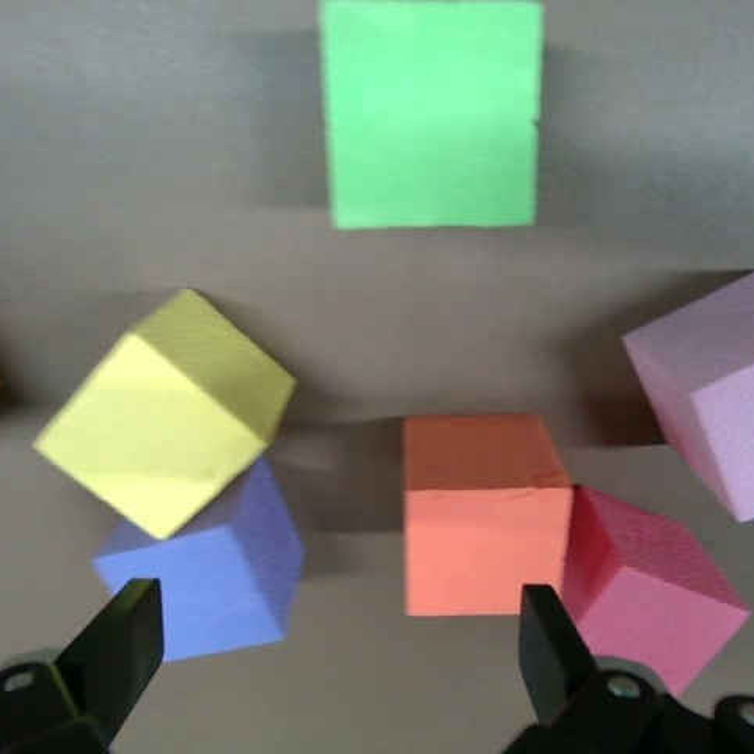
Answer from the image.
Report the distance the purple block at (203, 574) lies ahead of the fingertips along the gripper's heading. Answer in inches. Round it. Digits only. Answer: 3
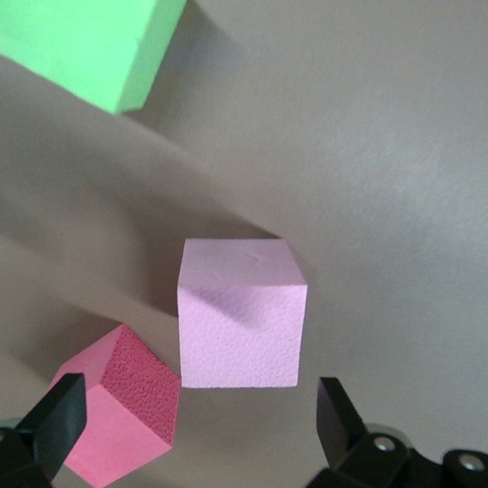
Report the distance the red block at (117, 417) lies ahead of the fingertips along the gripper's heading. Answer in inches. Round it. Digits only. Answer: 2
